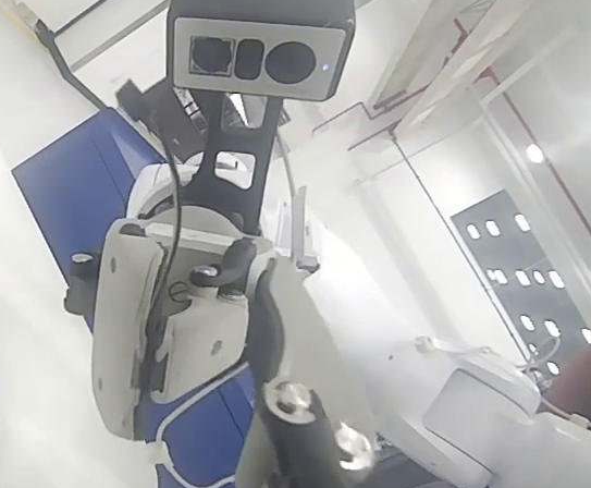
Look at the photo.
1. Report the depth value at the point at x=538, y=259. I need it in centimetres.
784.7 cm
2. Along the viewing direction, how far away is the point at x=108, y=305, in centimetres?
19.0 cm
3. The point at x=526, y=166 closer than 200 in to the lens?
No
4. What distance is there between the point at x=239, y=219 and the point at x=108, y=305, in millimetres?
102 mm
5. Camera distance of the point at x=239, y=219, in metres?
0.275 m
